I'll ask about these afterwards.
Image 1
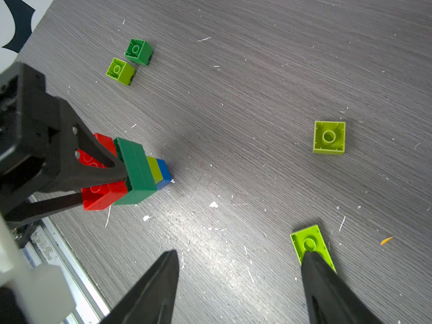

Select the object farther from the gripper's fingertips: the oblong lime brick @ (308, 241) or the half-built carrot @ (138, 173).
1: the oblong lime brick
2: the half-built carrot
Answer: 2
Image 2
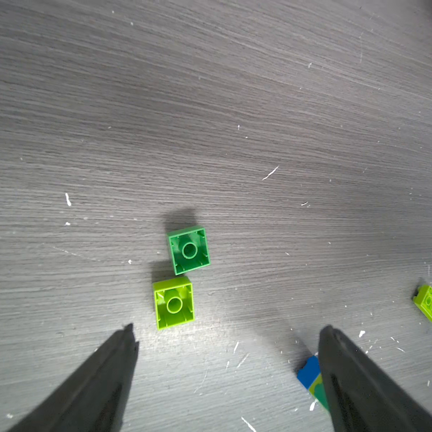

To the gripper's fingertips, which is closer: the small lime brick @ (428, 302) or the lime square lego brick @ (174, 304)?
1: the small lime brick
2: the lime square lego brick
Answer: 2
